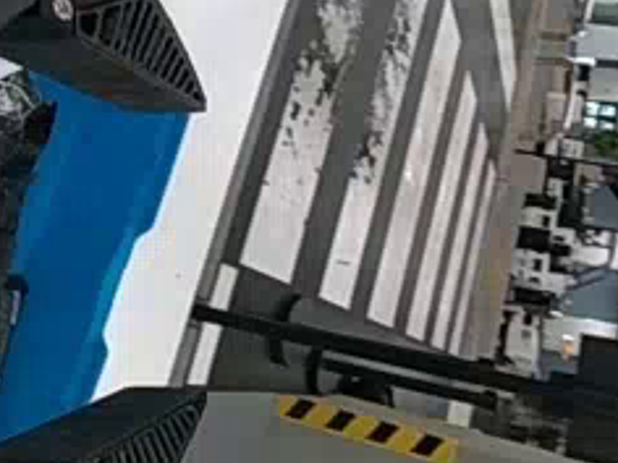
At what distance from the camera does the spot at (x=129, y=380) appear?
Answer:
Its depth is about 0.55 meters.
So how far away from us is the spot at (x=9, y=158) in this picture?
Answer:
Estimated at 0.36 meters.
What's the camera depth reading for the spot at (x=480, y=22)?
Answer:
Its depth is about 4.60 meters.
More than 0.5 meters between the camera and the spot at (x=239, y=119)? Reply YES or NO.
Answer:
YES
From this vantage point, how far off is the spot at (x=195, y=336)?
Answer:
Somewhere near 1.94 meters.
Next, the distance between the spot at (x=9, y=158) and the spot at (x=480, y=22).
Answer:
I'd say 4.85 meters.
